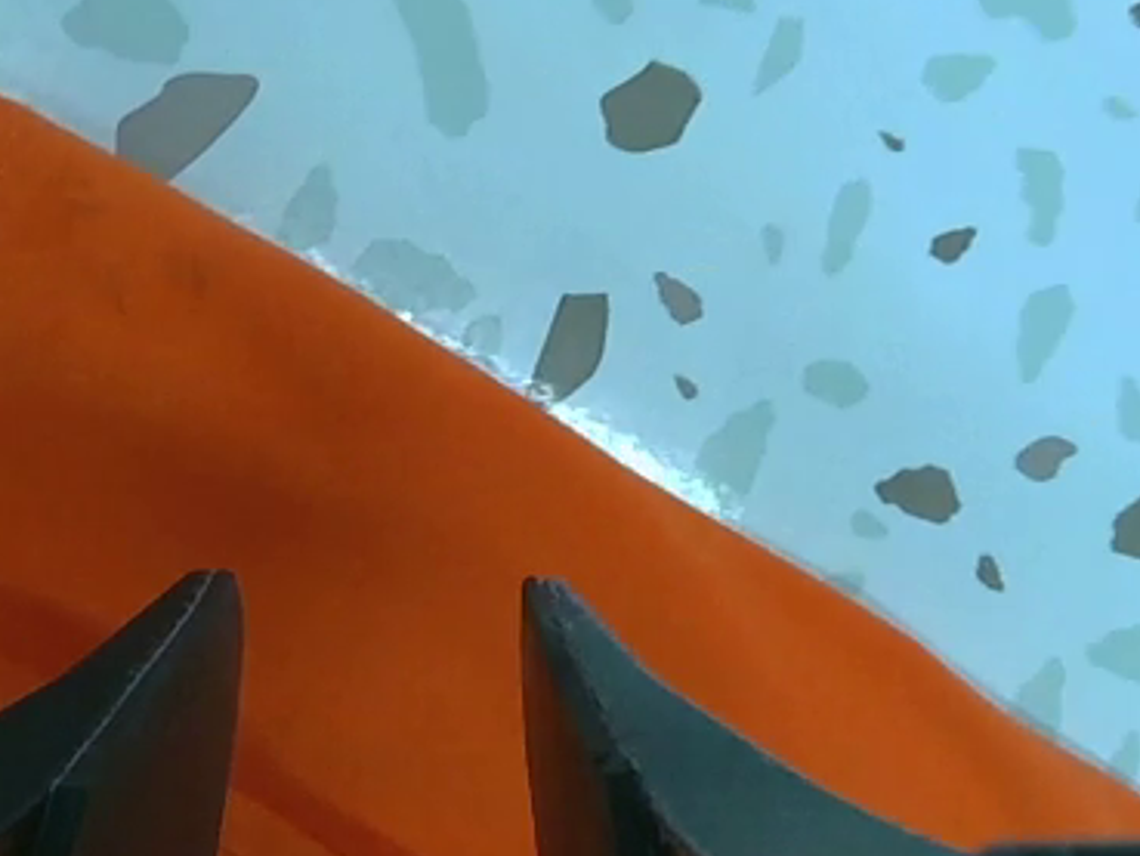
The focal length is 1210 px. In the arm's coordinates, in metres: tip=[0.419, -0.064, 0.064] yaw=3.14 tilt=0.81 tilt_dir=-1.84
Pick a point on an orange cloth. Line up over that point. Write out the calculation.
Orange cloth: at (23, 387)
Where the gripper would land: (315, 543)
Offset right in the image ≈ -0.042 m
Offset up in the image ≈ 0.025 m
Image right, in the arm's axes = (cos(yaw), sin(yaw)) = (cos(3.14), sin(3.14)) = (-1.000, 0.002)
Image up, in the arm's axes = (-sin(yaw), cos(yaw)) = (-0.002, -1.000)
Move = offset right × image right + offset up × image up = -0.042 × (-1.000, 0.002) + 0.025 × (-0.002, -1.000) = (0.042, -0.025) m
Target = tip + move = (0.419, -0.064) + (0.042, -0.025) = (0.461, -0.089) m
Length of the move = √(0.042² + (-0.025)²) = 0.049 m
Lined up before moving (within 0.02 m)? 0.049 ≥ 0.02, so no
